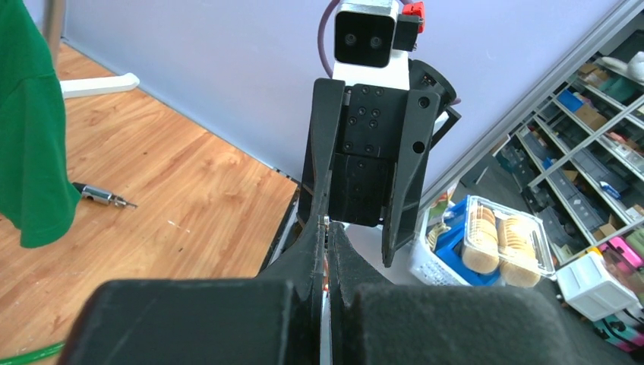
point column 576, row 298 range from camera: 307.1cm.
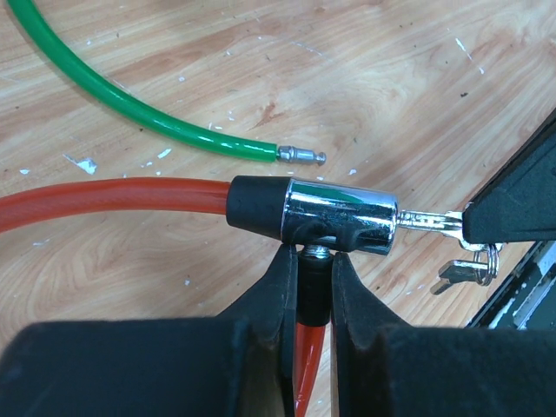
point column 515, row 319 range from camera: 26.6cm.
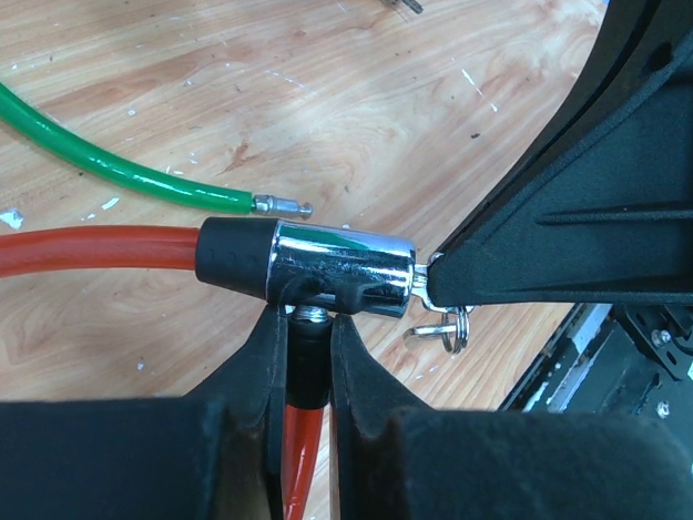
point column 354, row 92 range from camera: 32.0cm.
